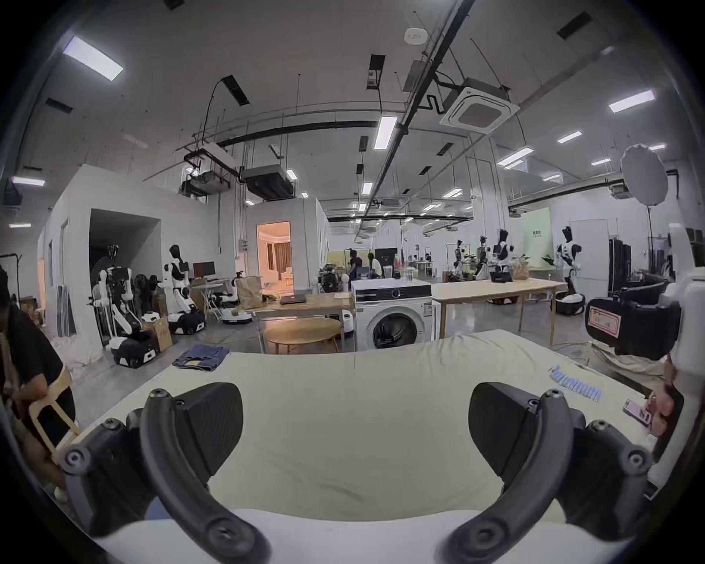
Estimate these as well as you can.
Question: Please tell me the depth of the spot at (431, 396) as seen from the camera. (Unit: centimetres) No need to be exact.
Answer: approximately 63cm

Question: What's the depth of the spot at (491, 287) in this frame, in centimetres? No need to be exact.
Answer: approximately 172cm

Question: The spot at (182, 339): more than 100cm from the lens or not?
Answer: yep

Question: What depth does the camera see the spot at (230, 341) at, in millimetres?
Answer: approximately 2637mm

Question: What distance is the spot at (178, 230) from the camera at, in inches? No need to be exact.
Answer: approximately 149in

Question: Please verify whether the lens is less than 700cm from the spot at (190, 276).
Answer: yep

